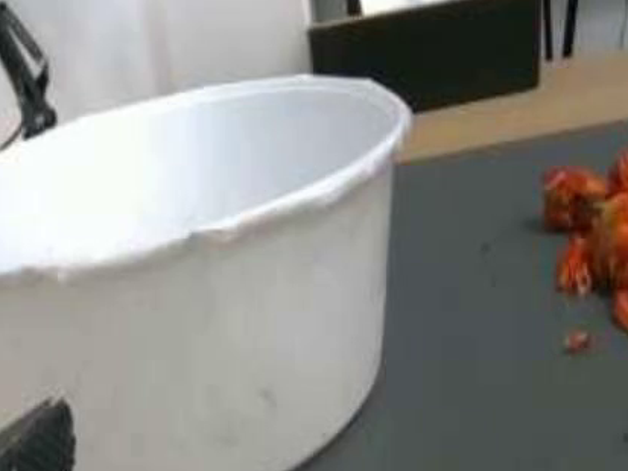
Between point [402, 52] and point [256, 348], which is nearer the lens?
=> Point [256, 348].
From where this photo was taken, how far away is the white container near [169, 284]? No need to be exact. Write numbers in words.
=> Twenty-five centimetres.
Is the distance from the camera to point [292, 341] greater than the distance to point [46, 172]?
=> No.
